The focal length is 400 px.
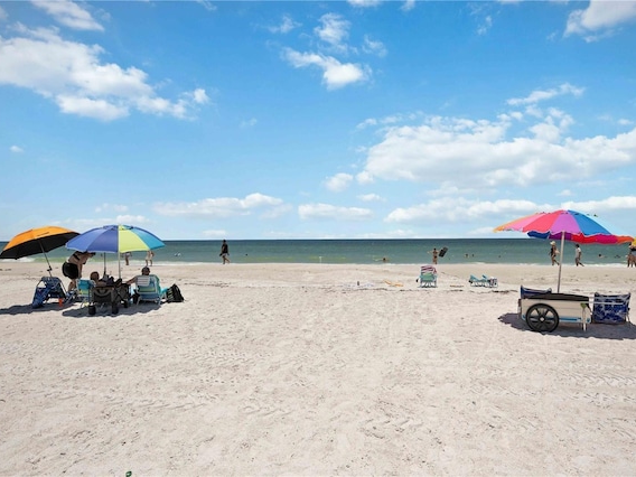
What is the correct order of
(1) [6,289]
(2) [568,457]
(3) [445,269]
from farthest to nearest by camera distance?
(3) [445,269], (1) [6,289], (2) [568,457]

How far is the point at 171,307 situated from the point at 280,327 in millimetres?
4323

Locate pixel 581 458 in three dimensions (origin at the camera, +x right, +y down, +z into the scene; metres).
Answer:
(3.02, 2.52, 4.50)

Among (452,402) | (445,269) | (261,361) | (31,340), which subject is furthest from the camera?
(445,269)

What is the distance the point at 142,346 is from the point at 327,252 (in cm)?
7054

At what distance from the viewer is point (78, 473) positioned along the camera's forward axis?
4.54m

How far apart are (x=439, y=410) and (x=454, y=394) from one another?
62 centimetres

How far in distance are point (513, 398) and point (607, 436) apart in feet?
4.05

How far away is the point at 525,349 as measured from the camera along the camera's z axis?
26.6 ft

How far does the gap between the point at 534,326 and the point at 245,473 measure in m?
7.80

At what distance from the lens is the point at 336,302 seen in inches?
510

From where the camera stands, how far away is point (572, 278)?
65.6ft

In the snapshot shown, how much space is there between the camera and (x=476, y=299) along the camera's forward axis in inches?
531

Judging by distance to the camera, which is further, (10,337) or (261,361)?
(10,337)

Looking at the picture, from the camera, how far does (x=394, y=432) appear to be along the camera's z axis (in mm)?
5080

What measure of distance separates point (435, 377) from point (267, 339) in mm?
3897

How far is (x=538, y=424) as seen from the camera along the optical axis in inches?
205

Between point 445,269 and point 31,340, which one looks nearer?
point 31,340

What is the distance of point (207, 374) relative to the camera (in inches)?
280

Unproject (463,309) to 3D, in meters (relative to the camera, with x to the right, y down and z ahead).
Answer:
(4.31, 2.12, 11.78)

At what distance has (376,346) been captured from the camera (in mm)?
8461

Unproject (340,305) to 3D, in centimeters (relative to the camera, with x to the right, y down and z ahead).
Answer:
(73, 211, 1260)

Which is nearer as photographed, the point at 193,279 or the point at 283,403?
the point at 283,403
